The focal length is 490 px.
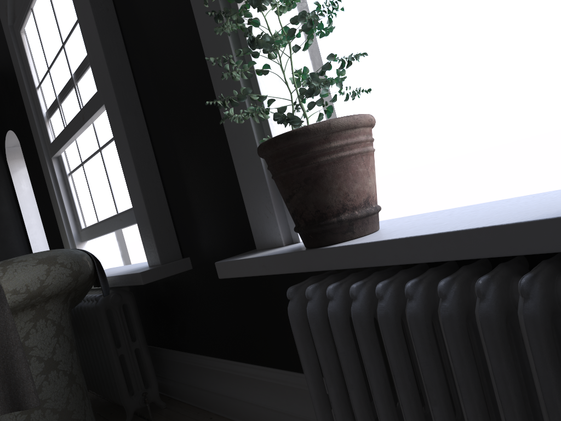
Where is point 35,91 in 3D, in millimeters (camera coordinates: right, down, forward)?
(-1939, -1017, 3851)

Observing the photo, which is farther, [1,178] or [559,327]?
[1,178]

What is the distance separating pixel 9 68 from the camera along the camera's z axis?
4725 mm

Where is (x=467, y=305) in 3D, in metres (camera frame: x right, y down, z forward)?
(0.40, 0.18, 1.04)

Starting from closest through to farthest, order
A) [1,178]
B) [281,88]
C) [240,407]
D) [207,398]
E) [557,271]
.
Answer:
[557,271], [281,88], [240,407], [207,398], [1,178]

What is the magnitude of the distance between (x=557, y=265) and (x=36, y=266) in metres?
1.85

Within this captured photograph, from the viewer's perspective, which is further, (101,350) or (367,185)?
(101,350)

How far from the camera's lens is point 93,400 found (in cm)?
365

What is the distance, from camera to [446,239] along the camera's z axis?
108 cm

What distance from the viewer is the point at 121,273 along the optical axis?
9.33ft

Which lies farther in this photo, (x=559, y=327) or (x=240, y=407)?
(x=240, y=407)

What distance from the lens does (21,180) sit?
227 inches

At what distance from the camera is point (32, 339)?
2089 mm

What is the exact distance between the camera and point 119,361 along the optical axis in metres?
2.96

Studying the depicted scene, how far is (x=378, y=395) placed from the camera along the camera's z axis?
1.23 metres

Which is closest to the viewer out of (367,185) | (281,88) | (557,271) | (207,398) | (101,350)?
(557,271)

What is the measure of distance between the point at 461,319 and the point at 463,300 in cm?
4

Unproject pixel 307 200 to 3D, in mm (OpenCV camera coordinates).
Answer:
(76, -57, 1396)

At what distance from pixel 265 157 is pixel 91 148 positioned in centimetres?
235

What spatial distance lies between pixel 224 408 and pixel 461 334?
6.46 feet

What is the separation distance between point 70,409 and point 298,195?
1.59 meters

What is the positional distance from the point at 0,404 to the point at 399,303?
1539mm

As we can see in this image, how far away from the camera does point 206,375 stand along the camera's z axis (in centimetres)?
281
